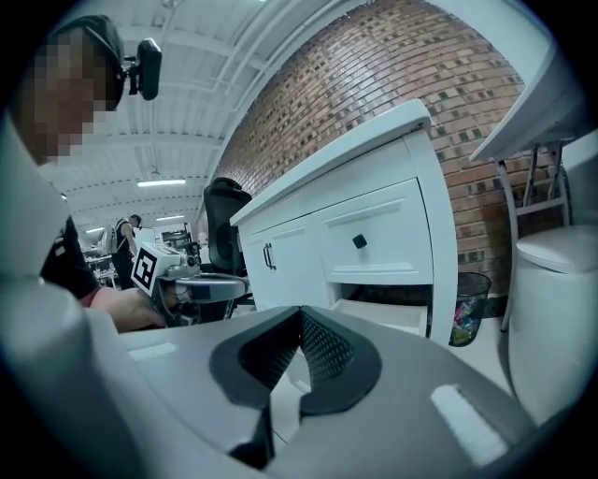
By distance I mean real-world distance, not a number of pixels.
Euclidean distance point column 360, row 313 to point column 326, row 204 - 346 millimeters
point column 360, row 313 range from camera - 385 millimeters
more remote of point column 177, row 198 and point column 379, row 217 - point column 177, row 198
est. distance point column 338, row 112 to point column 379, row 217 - 841 millimeters
